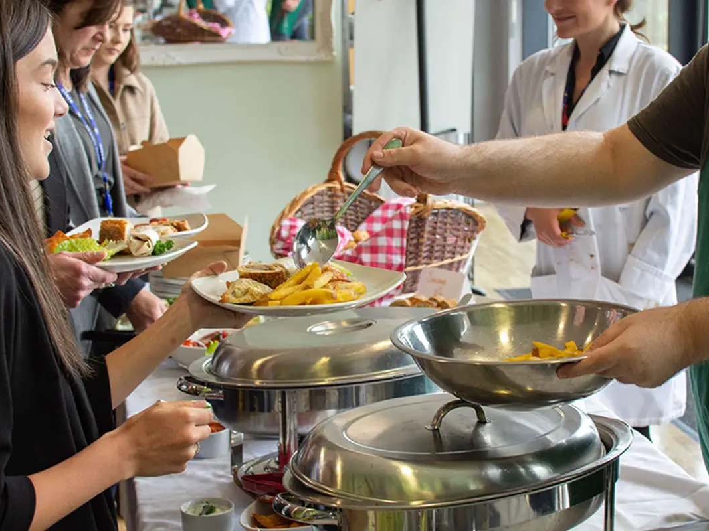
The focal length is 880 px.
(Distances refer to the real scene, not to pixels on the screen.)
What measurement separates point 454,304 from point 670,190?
0.85 meters

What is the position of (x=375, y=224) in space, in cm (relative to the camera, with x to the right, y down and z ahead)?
(5, -10, 225)

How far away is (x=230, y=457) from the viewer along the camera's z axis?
136cm

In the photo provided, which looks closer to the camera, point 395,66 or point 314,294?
point 314,294

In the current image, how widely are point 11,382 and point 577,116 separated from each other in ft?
6.25

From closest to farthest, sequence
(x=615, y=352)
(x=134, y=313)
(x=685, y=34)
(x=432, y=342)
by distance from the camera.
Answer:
(x=615, y=352) → (x=432, y=342) → (x=134, y=313) → (x=685, y=34)

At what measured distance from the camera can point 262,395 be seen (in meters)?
1.12

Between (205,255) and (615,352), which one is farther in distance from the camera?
(205,255)

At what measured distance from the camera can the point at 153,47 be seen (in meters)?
4.18

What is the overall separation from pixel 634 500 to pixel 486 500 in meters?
0.45

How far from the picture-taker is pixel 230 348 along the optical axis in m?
1.18

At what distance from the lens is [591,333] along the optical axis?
92 centimetres

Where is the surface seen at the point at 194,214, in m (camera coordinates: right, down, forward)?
(-0.39, -0.13, 2.17)

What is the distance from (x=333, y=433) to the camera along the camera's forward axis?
0.88 metres

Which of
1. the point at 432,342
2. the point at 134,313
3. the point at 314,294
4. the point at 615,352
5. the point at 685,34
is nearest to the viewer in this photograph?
the point at 615,352

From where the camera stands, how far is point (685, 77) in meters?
1.25

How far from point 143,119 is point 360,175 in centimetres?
138

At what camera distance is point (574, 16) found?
2.34 m

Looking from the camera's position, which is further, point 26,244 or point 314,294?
point 314,294

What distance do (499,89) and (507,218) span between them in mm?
5636

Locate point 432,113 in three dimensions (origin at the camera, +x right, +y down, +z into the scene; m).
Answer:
(0.39, -0.75, 4.35)

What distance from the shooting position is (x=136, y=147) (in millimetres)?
2909

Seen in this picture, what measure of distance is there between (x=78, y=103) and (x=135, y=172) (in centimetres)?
38
